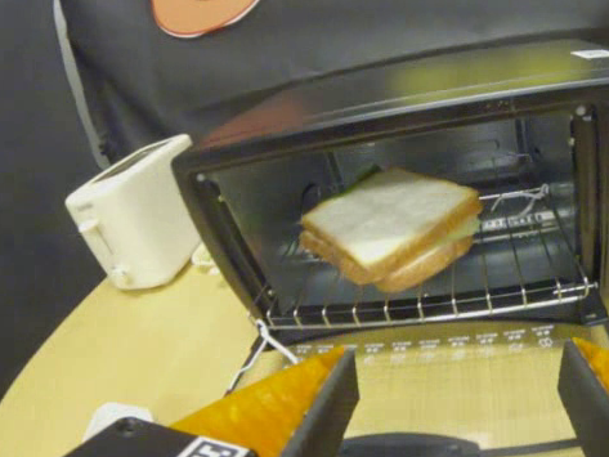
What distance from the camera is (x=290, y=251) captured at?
36.0 cm

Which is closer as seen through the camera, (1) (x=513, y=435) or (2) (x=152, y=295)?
(1) (x=513, y=435)

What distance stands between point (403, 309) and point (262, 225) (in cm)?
13.4

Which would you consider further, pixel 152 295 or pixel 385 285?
pixel 152 295

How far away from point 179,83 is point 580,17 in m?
0.736

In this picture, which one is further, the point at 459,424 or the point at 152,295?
the point at 152,295

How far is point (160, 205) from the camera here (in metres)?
0.517

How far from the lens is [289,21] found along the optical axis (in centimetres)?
63.6

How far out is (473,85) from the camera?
0.683 ft

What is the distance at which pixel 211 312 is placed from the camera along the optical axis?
428 millimetres

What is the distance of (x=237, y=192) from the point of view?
297 mm

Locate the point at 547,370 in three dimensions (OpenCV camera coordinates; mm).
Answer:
(141, 107, 212)

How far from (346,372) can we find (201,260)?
41.6cm

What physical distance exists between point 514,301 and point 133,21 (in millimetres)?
895

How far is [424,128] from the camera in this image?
8.01 inches

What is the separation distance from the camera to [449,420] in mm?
209

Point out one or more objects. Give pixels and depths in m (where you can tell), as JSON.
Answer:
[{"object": "white-bread sandwich", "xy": [393, 228], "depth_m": 0.259}, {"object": "white pop-up toaster", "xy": [133, 214], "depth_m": 0.477}, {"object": "black toaster oven", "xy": [524, 93], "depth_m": 0.174}, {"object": "wire rack", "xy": [524, 267]}]

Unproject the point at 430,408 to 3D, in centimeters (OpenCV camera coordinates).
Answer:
(6.6, 12.8, 22.4)
